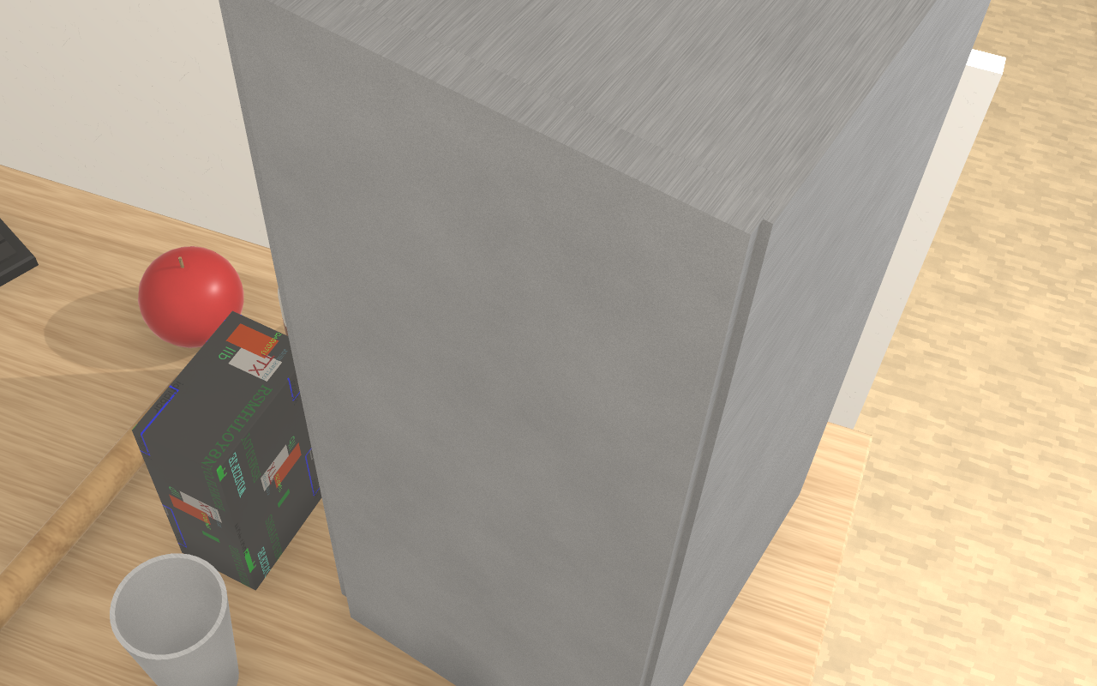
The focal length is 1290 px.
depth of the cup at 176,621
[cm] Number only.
82.5
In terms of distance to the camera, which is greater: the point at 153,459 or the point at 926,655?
point at 926,655
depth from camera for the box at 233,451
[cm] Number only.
76.6
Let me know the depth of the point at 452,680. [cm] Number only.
84.6
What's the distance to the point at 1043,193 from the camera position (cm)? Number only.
231.3
